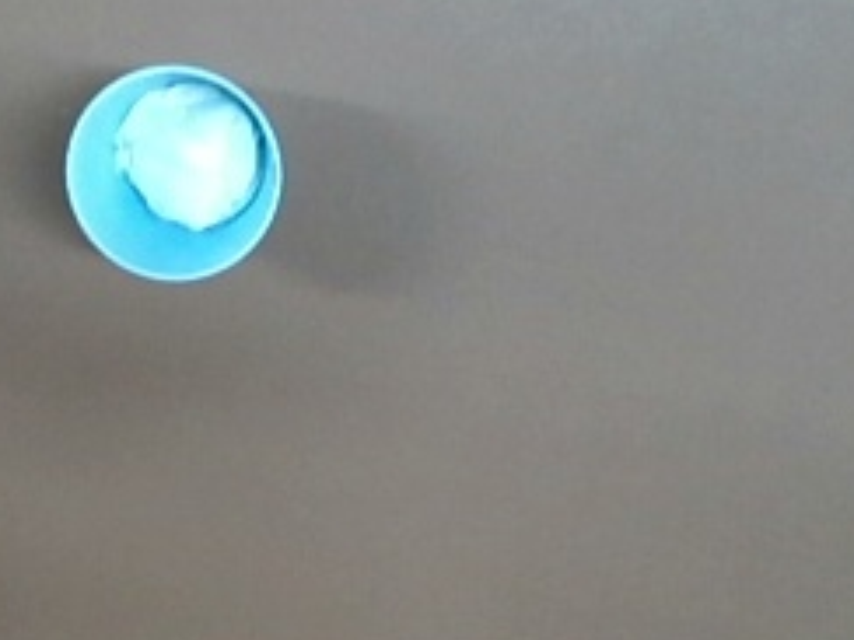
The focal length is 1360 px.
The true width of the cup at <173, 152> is 9 centimeters.
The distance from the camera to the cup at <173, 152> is 57 centimeters.
